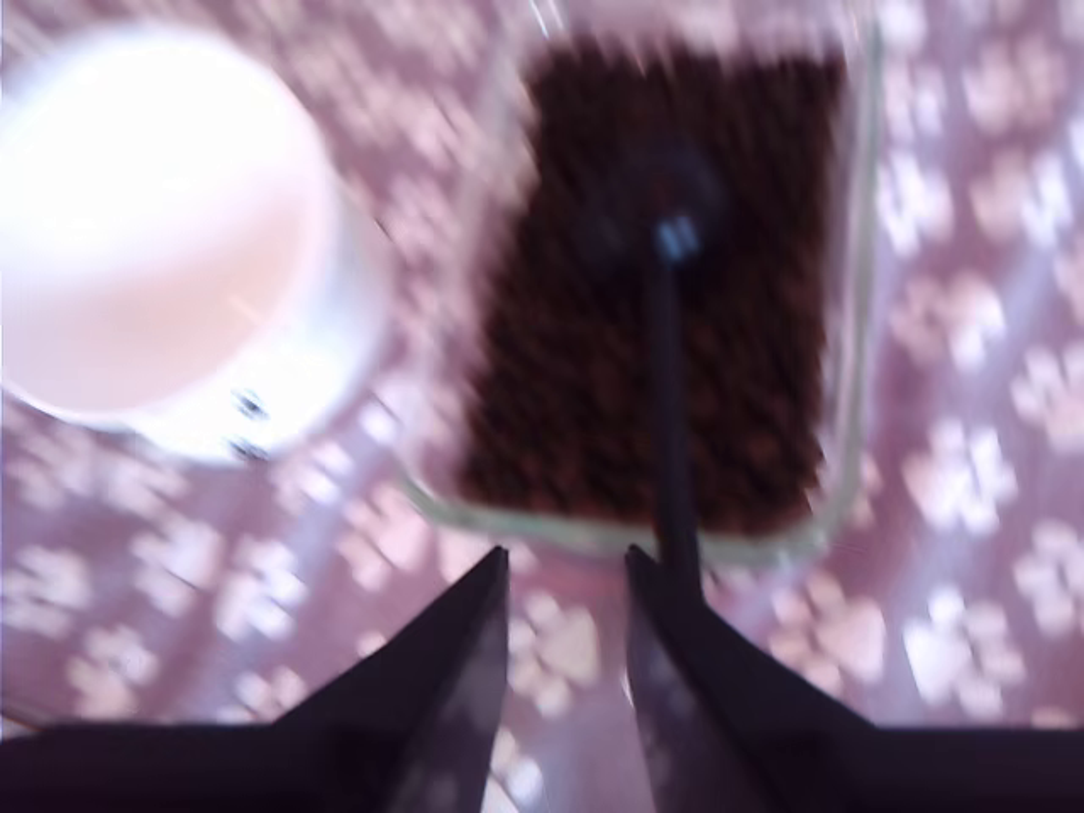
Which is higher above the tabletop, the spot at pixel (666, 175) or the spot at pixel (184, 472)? The spot at pixel (666, 175).
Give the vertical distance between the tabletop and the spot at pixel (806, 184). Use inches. 1.4 inches.
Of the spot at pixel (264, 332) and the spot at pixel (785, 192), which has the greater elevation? The spot at pixel (264, 332).
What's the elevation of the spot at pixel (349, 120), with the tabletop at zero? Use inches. 0.0 inches.
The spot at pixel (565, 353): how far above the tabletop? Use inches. 1.3 inches.
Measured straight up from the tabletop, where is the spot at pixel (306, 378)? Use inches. 0.8 inches.
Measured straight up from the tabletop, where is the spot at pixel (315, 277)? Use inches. 2.3 inches.
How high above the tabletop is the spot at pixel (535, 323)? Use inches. 1.6 inches.
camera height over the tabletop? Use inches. 9.5 inches.
